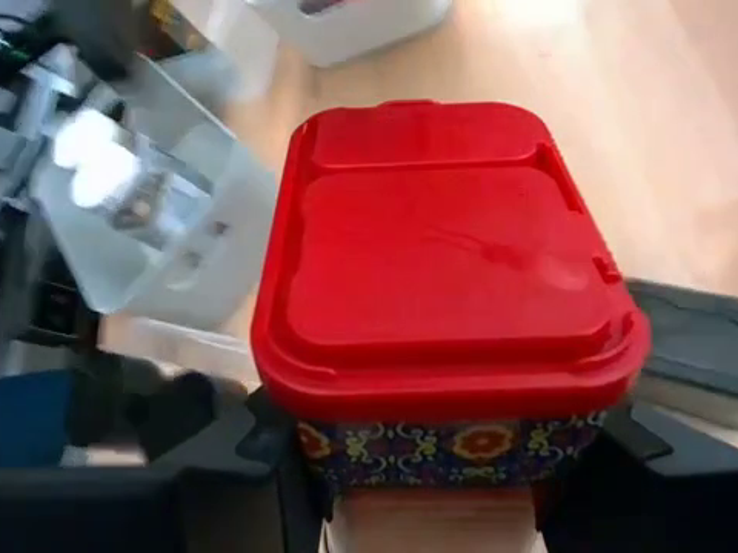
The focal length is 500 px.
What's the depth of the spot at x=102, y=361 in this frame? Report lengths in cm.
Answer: 23.4 cm from the camera.
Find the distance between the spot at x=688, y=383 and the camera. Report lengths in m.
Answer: Estimated at 0.159 m.
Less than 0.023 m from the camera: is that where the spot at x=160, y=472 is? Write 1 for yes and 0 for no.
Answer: 0
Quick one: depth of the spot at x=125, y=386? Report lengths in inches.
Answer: Roughly 8.8 in.
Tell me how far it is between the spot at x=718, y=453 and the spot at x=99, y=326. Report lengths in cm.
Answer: Just about 46.1 cm.
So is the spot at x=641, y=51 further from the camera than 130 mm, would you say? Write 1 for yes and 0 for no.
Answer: 1
